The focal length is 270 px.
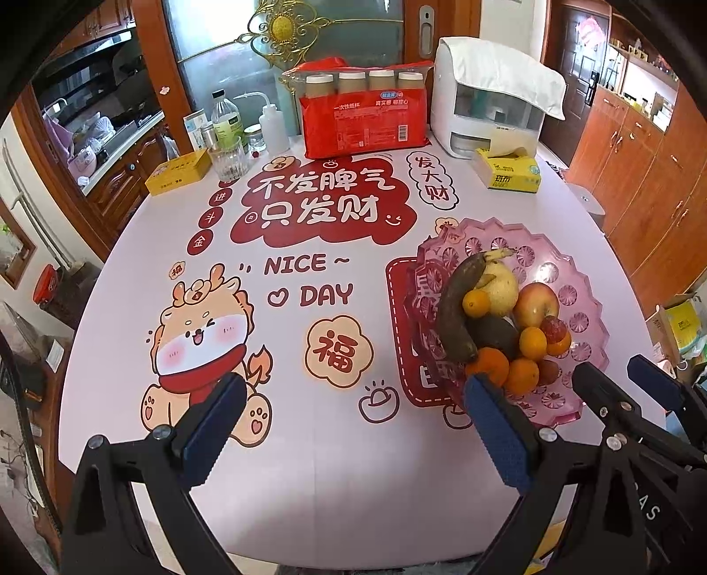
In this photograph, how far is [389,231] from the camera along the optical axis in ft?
1.37

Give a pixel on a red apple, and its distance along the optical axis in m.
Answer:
[536,304], 0.266 m

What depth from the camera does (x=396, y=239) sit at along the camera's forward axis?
40.8cm

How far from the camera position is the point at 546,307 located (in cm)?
26.2

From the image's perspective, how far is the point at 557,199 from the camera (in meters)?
0.47

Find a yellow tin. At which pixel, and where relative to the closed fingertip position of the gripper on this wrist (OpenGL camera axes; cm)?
(177, 173), offset (-44.6, 35.9, -40.4)

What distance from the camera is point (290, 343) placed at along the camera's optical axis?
0.33 meters

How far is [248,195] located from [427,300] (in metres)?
0.42

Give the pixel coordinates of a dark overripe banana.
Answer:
[455, 310]

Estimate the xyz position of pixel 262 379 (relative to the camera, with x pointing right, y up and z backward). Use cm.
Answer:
(-10.7, -9.5, -30.3)

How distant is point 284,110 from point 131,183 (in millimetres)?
1241

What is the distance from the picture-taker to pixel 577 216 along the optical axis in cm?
43.7

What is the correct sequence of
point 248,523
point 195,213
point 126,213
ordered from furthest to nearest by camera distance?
point 126,213, point 195,213, point 248,523

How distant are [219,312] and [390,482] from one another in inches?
12.20

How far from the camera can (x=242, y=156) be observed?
1.742ft

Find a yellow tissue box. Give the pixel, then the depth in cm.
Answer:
[508, 170], 43.7 cm

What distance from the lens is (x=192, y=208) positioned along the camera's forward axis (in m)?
0.50

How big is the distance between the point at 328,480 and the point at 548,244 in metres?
0.41

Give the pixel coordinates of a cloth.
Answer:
(508, 69)

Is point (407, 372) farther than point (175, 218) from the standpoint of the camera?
No

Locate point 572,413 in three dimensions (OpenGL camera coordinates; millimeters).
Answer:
(223, -114, -189)

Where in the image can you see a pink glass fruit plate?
[579, 292]

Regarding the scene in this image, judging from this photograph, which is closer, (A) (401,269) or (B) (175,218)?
(A) (401,269)
